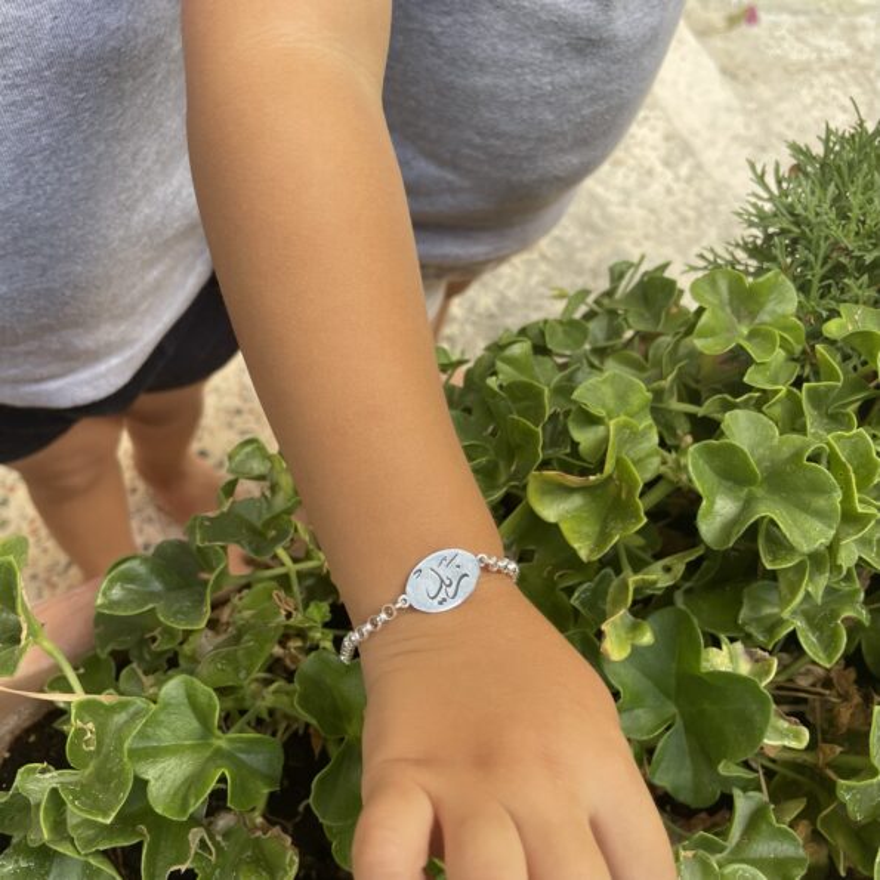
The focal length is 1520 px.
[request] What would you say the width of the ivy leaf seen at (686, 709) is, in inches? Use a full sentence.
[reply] From the image, the width of the ivy leaf seen at (686, 709) is estimated at 2.1 in.
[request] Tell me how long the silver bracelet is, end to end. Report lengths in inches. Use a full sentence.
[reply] The longest visible dimension of the silver bracelet is 1.9 in.
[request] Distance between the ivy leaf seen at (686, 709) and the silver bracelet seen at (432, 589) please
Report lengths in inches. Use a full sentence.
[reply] The distance of the ivy leaf seen at (686, 709) from the silver bracelet seen at (432, 589) is about 3.8 in.
